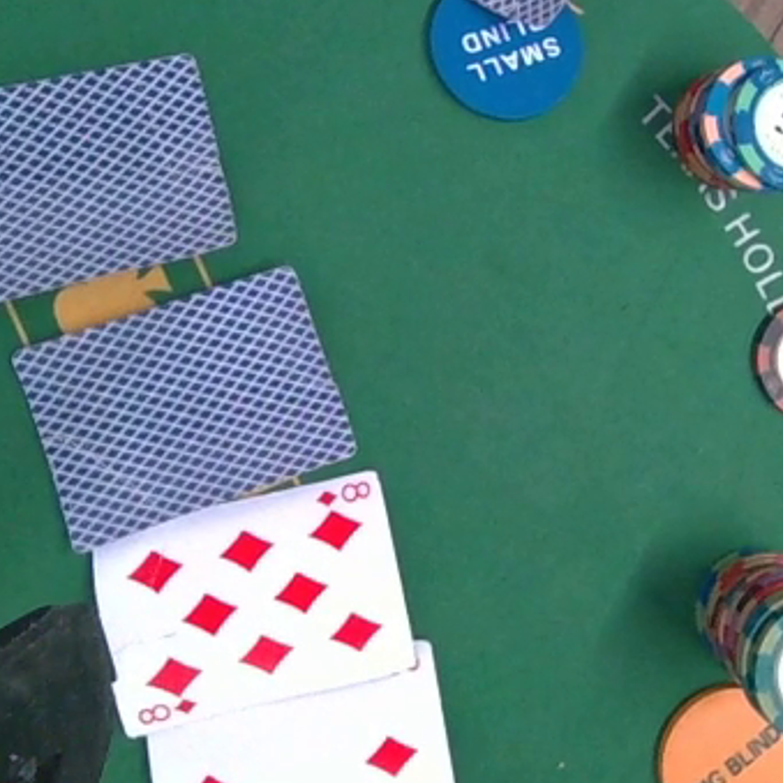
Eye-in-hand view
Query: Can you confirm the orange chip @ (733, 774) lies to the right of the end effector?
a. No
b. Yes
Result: b
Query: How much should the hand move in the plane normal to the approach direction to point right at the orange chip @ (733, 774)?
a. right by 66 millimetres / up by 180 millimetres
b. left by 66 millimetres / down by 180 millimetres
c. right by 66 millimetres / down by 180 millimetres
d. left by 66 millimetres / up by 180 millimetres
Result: c
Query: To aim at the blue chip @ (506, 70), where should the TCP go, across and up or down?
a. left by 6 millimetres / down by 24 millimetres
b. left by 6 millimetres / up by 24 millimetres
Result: b
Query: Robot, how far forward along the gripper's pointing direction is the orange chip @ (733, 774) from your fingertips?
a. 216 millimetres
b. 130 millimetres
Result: b
